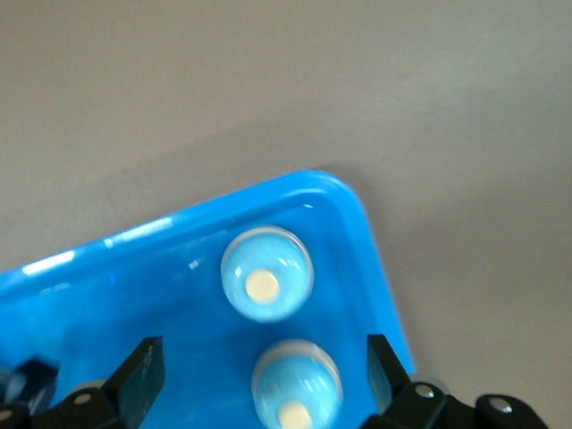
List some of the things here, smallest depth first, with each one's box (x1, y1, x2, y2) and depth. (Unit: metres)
- light blue round container: [221, 226, 314, 323]; 0.208 m
- light blue round container: [252, 340, 343, 429]; 0.223 m
- blue plastic tray: [0, 172, 413, 429]; 0.262 m

